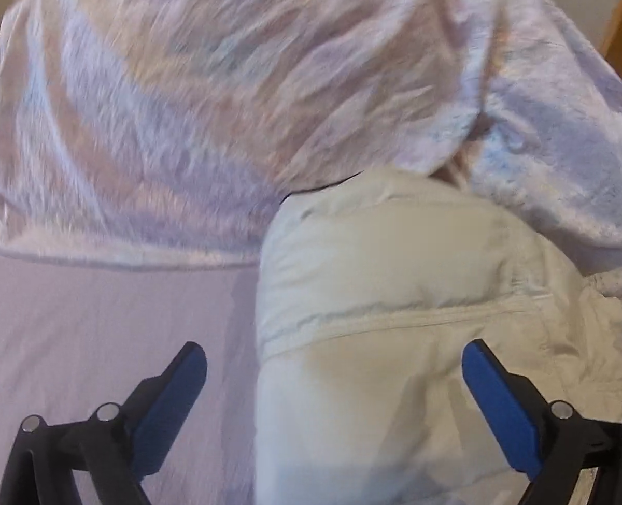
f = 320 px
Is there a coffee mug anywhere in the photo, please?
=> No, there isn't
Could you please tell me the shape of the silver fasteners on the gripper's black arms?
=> Round
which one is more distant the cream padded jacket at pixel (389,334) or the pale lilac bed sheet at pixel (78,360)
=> the pale lilac bed sheet
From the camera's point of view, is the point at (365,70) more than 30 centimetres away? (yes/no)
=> no
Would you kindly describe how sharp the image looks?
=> The image looks somewhat soft, with fine detail slightly blurred.
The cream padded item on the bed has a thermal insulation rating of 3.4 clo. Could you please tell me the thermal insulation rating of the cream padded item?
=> 3.4 clo
